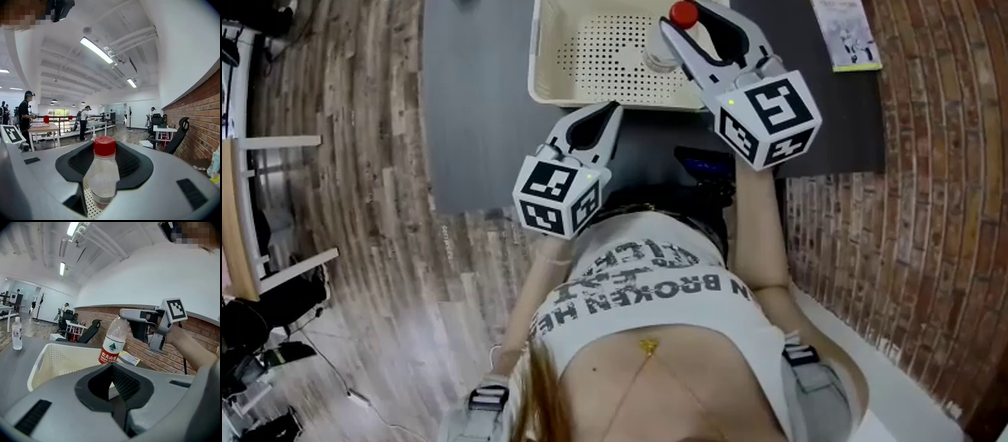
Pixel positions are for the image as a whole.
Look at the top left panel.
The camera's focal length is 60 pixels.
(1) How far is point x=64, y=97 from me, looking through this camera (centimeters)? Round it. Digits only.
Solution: 531
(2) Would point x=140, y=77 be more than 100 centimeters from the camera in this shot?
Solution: Yep
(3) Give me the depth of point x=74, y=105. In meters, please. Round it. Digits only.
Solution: 5.48
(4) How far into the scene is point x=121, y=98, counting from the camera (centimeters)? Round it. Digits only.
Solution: 549
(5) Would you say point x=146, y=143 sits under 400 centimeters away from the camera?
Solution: Yep
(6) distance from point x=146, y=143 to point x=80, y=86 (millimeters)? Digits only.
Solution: 5914
